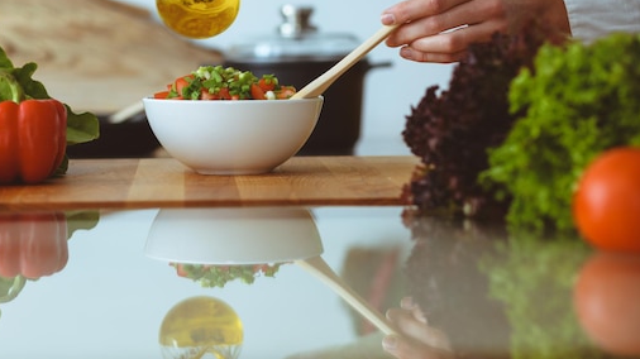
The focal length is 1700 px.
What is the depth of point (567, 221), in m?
1.266
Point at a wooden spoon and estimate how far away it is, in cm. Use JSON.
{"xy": [387, 30], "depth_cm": 164.5}
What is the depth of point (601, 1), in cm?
176.4
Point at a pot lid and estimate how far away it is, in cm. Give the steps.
Pixel: (295, 41)
Opposite edges: (227, 49), (356, 37)
Apparent size = sqrt((356 - 227)^2 + (49 - 37)^2) = 130 px
Actual size: about 18.0 cm
Depth = focal length * actual size / apparent size = 1700 * 18.0 / 130 = 235.4 cm
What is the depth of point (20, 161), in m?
1.584
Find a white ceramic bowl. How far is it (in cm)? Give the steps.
Pixel: (233, 132)
Opposite edges: (153, 133), (311, 132)
Apparent size = sqrt((311 - 153)^2 + (133 - 132)^2) = 158 px
Actual size: about 15.1 cm
Depth = focal length * actual size / apparent size = 1700 * 15.1 / 158 = 162.5 cm
